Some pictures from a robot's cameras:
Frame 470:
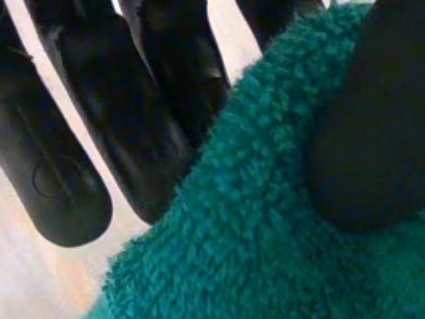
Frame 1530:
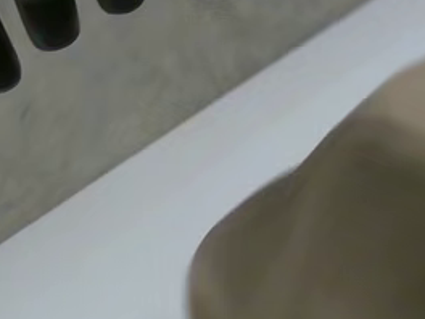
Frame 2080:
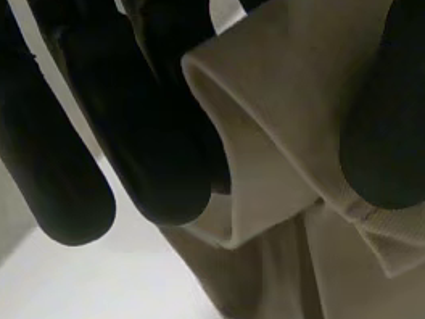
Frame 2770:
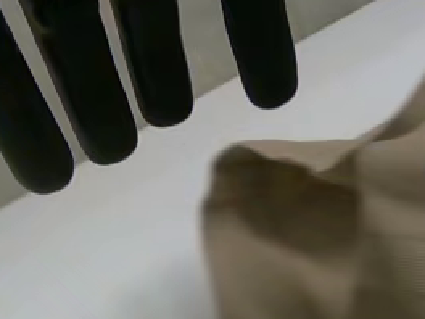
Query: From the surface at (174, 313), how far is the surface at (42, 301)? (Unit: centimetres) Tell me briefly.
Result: Just about 10.3 cm.
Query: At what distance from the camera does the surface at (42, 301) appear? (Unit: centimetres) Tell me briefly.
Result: 32.1 cm from the camera.
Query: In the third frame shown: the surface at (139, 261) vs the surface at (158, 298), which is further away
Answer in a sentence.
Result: The surface at (139, 261), it's more distant.
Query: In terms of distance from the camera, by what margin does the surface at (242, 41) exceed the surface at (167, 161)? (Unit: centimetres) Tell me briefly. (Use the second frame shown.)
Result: Around 11.9 cm deeper.
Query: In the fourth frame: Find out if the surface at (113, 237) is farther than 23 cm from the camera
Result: yes
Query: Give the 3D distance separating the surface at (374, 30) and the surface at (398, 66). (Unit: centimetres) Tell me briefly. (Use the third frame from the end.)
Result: Straight line: 14.6 cm.
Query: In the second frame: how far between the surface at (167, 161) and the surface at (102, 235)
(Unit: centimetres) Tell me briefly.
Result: Best guess: 11.7 cm.
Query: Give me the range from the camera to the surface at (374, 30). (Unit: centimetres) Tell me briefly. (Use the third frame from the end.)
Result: Looks like 68.4 cm.
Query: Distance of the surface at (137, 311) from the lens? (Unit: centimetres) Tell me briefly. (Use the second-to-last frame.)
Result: Estimated at 33.1 cm.
